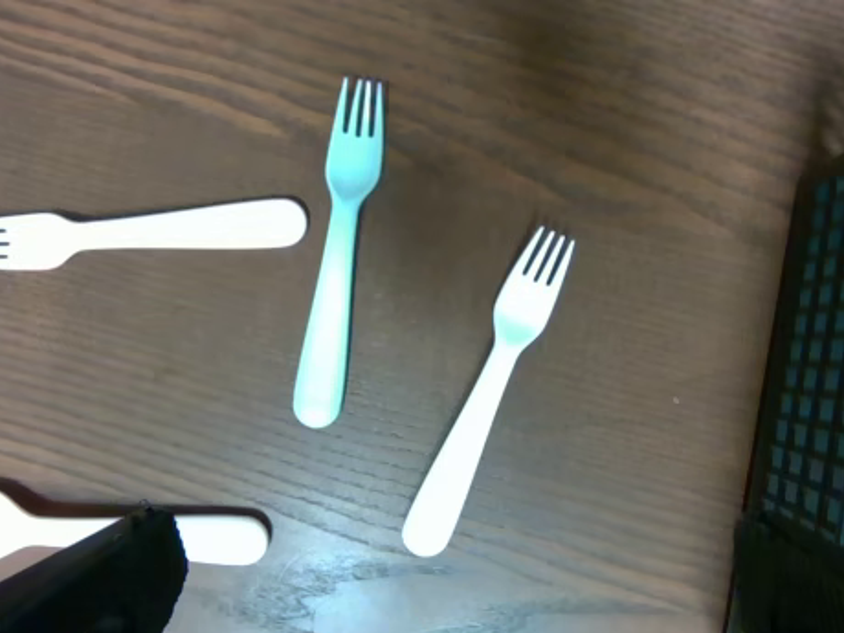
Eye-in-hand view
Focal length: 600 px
Question: Reading the camera's view from left to right, is the gripper reached after the white fork located at <30, 241>?
Answer: Yes

Question: If x runs from the photo's left edge rightward, is the white handle located at <441, 496>'s x minus the white fork located at <30, 241>'s x negative?
Answer: No

